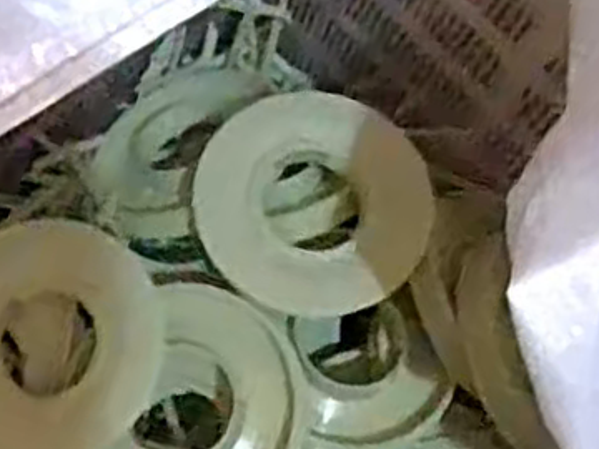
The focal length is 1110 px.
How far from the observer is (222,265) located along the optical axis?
613mm

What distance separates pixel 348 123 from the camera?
0.644 m

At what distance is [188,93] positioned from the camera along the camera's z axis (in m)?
0.732

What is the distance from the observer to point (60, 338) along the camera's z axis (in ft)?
2.079

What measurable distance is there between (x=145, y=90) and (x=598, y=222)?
0.396 metres

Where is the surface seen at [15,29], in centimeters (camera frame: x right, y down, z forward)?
(-14.1, -9.7, 54.0)

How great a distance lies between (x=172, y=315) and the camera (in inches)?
24.50

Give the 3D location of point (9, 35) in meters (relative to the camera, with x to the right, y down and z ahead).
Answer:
(-0.144, -0.094, 0.539)

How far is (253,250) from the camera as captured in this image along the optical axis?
61.6cm

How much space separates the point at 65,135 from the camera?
0.704 metres

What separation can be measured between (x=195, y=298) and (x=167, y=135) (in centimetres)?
14.3

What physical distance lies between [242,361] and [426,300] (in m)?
0.109

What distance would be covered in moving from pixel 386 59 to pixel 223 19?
119 mm

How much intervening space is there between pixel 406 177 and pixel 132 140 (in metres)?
0.189

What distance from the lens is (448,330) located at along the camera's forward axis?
0.621 meters

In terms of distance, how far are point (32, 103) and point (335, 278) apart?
19.0cm

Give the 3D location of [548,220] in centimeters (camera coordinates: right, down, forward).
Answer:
(8.8, -0.2, 41.0)

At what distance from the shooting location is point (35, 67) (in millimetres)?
549
